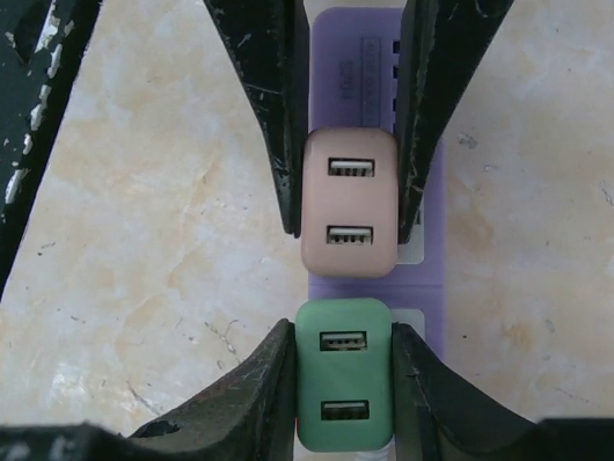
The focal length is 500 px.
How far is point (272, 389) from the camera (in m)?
0.093
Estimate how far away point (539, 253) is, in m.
0.211
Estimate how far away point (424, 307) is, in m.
0.203
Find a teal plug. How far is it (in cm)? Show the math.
Location: (344, 423)
Edge pixels: (343, 299), (345, 451)
Size in pixels = sqrt((345 - 343)**2 + (451 - 299)**2) = 152 px
Real size ~ 3.9 cm
Distance = focal length * real size / size in pixels = 500 * 3.9 / 152 = 12.8 cm
